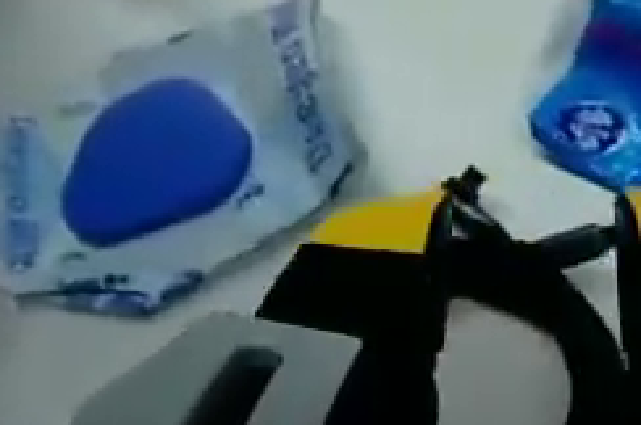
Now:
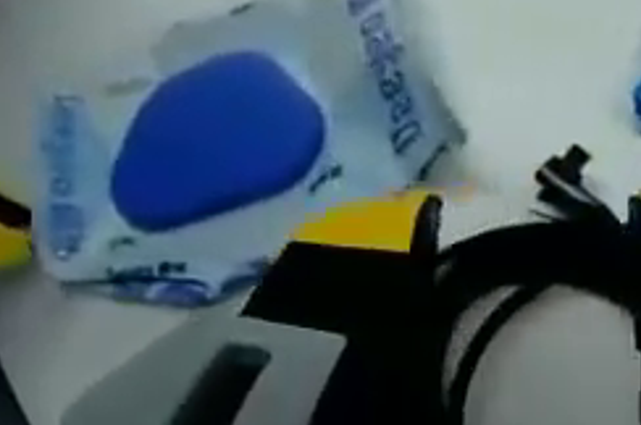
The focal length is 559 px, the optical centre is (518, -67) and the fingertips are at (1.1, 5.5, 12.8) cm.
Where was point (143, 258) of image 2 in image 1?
[91, 271]
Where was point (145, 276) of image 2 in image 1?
[93, 288]
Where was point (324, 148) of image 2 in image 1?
[250, 167]
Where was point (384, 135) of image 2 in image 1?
[300, 155]
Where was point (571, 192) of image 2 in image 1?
[468, 212]
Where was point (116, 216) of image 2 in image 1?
[67, 232]
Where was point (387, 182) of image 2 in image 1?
[303, 199]
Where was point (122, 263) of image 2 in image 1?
[72, 276]
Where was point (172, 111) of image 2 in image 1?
[115, 134]
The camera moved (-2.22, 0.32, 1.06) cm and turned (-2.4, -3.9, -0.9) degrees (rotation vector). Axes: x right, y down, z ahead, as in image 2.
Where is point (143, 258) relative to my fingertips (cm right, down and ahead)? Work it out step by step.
Same point in image 1: (91, 271)
Lens distortion: too large to triangulate
Estimated depth ≈ 15.4 cm
Right of the camera ≈ -14.8 cm
Down from the camera ≈ 12.8 cm
From the fingertips = (right, down, depth) − fingertips = (-14.8, 12.8, 15.4) − (1.1, 5.5, 12.8) = (-15.9, 7.3, 2.6) cm
Between the fingers? no
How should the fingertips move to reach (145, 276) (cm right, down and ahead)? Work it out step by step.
Same point in image 1: (93, 288)
Lens distortion: too large to triangulate
Estimated depth ≈ 14.8 cm
Right of the camera ≈ -14.4 cm
Down from the camera ≈ 13.3 cm
From the fingertips = (right, down, depth) − fingertips = (-14.4, 13.3, 14.8) − (1.1, 5.5, 12.8) = (-15.5, 7.8, 2.0) cm
Between the fingers? no
